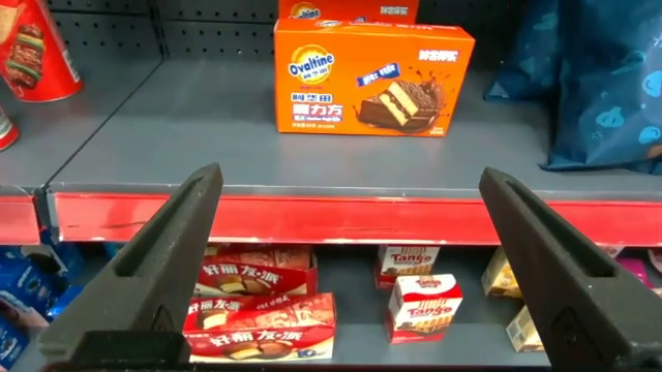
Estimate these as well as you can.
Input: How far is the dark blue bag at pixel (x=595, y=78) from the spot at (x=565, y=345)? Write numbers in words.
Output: three hundred twenty-five millimetres
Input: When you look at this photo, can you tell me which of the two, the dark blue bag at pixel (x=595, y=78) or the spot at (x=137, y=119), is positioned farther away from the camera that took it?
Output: the spot at (x=137, y=119)
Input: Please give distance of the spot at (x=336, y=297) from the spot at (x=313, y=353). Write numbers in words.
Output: one hundred eighteen millimetres
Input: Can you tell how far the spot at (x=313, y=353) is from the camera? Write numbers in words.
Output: five hundred fifty-two millimetres
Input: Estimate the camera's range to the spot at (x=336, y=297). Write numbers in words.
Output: six hundred forty-four millimetres
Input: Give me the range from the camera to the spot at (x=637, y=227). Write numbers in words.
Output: three hundred six millimetres
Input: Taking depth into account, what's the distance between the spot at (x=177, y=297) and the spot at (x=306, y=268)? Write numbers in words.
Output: five hundred eleven millimetres
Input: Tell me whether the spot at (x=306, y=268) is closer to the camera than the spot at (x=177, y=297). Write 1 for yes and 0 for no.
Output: 0
